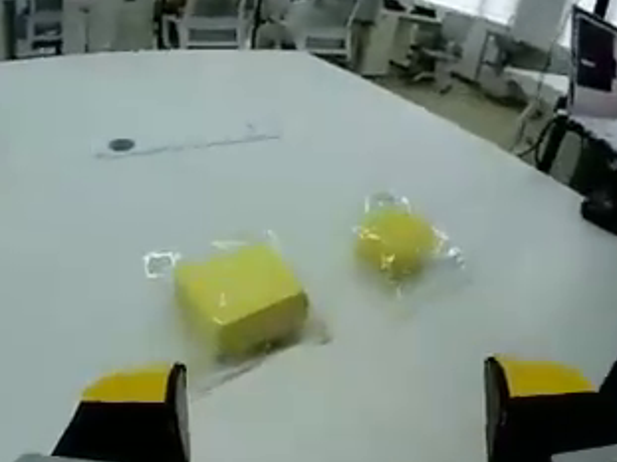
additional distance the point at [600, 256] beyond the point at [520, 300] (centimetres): 9.1
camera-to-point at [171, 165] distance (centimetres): 53.6
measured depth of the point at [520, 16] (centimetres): 413.1
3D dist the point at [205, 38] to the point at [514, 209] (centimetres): 269.0
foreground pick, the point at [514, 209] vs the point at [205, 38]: point at [514, 209]
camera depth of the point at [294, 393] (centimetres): 29.4
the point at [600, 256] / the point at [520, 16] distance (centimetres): 495.0
